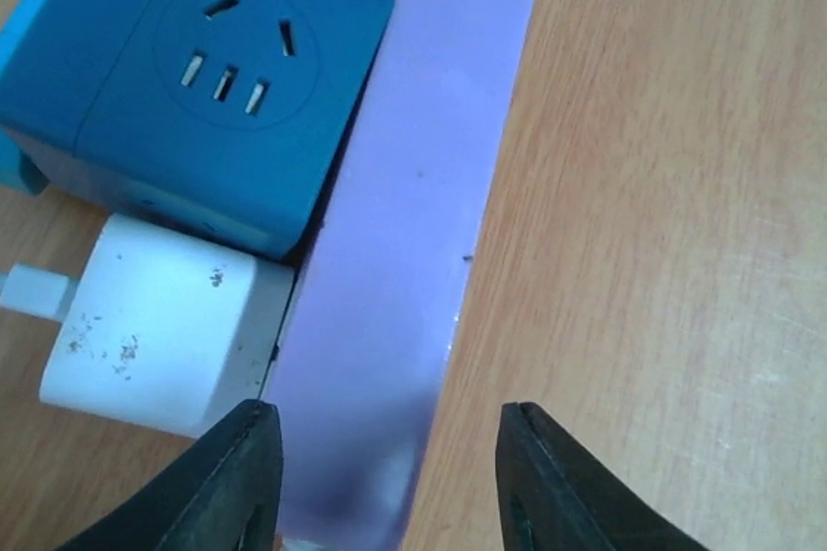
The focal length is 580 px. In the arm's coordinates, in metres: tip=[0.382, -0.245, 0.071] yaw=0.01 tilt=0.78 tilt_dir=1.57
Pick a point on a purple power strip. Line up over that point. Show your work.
Purple power strip: at (356, 382)
Where the gripper would land: (389, 433)
Gap right in the image ≈ -0.007 m
Gap up in the image ≈ 0.008 m
Image right, in the arm's axes = (cos(yaw), sin(yaw)) = (cos(0.01), sin(0.01)) = (1.000, 0.010)
Image up, in the arm's axes = (-sin(yaw), cos(yaw)) = (-0.010, 1.000)
Move = gap right × image right + gap up × image up = -0.007 × (1.000, 0.010) + 0.008 × (-0.010, 1.000) = (-0.007, 0.008) m
New position = tip + move = (0.382, -0.245) + (-0.007, 0.008) = (0.375, -0.237) m
Length of the move = √((-0.007)² + 0.008²) = 0.011 m
Lined up already (within 0.02 m)? 0.011 < 0.02, so yes
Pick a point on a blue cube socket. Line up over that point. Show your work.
Blue cube socket: at (182, 83)
Where the gripper would land: (389, 433)
Gap right in the image ≈ -0.040 m
Gap up in the image ≈ 0.060 m
Image right, in the arm's axes = (cos(yaw), sin(yaw)) = (cos(0.01), sin(0.01)) = (1.000, 0.010)
Image up, in the arm's axes = (-sin(yaw), cos(yaw)) = (-0.010, 1.000)
Move = gap right × image right + gap up × image up = -0.040 × (1.000, 0.010) + 0.060 × (-0.010, 1.000) = (-0.041, 0.060) m
New position = tip + move = (0.382, -0.245) + (-0.041, 0.060) = (0.341, -0.185) m
Length of the move = √((-0.041)² + 0.060²) = 0.073 m
Lined up already (within 0.02 m)? 0.073 ≥ 0.02, so no
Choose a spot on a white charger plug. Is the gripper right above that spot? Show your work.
White charger plug: at (165, 341)
Where the gripper would land: (389, 433)
Gap right in the image ≈ -0.047 m
Gap up in the image ≈ 0.016 m
Image right, in the arm's axes = (cos(yaw), sin(yaw)) = (cos(0.01), sin(0.01)) = (1.000, 0.010)
Image up, in the arm's axes = (-sin(yaw), cos(yaw)) = (-0.010, 1.000)
Move = gap right × image right + gap up × image up = -0.047 × (1.000, 0.010) + 0.016 × (-0.010, 1.000) = (-0.047, 0.016) m
New position = tip + move = (0.382, -0.245) + (-0.047, 0.016) = (0.335, -0.229) m
Length of the move = √((-0.047)² + 0.016²) = 0.050 m
Lined up (within 0.02 m)? 0.050 ≥ 0.02, so no
